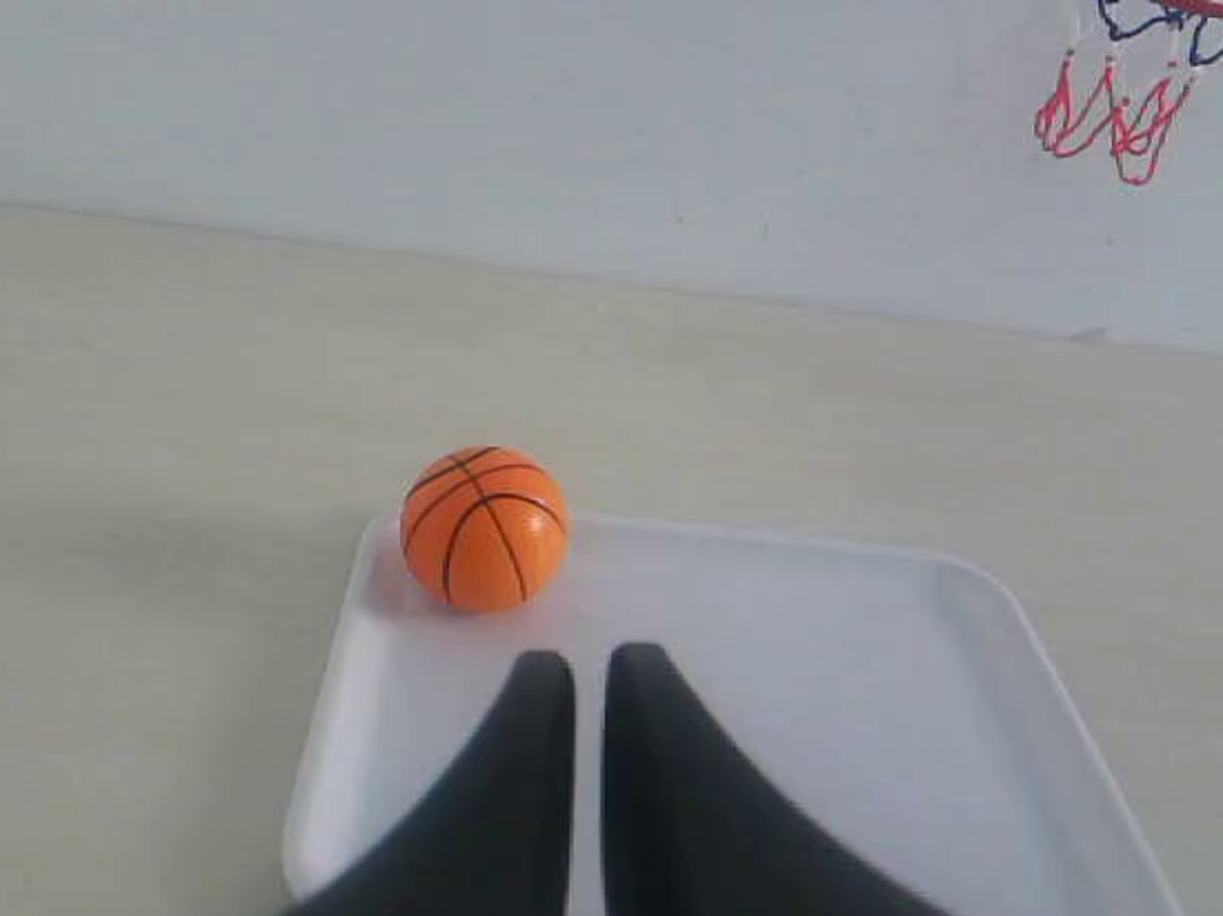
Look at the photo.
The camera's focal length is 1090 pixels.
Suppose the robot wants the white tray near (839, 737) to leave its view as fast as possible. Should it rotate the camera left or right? Left.
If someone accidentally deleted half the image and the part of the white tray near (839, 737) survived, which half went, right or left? Left.
